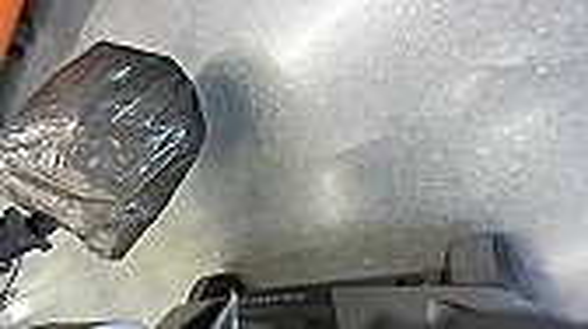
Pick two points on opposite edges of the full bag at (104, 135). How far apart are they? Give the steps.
Actual span ≈ 30.7 cm
Edges: (50, 218), (156, 57)
Span in the image = √((156 - 50)² + (218 - 57)²) = 193 px
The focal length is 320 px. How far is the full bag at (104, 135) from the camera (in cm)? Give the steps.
Distance = focal length · actual span / span in the image = 320 · 30.7 / 193 = 50.9 cm
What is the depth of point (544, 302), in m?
0.454
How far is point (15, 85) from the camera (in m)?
1.223
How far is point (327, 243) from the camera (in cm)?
63.2
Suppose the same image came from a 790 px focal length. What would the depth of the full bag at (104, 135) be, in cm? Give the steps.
Distance = focal length · actual span / span in the image = 790 · 30.7 / 193 = 125.7 cm
